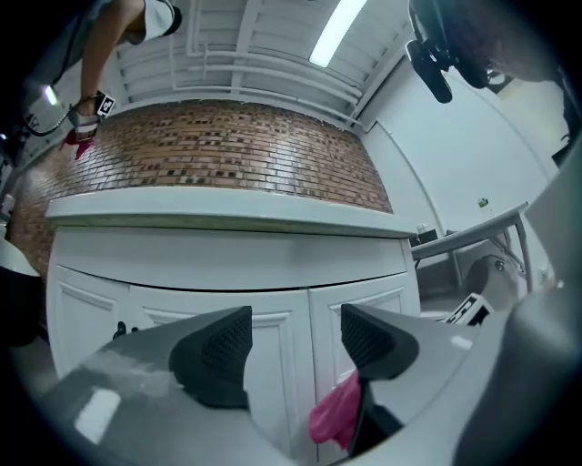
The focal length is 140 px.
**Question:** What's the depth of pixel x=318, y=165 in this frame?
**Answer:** about 101.0 centimeters

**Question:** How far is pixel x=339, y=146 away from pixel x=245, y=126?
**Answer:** about 91.1 centimeters

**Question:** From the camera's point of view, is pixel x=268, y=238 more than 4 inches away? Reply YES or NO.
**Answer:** YES

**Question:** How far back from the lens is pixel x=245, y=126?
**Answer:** about 94.5 centimeters

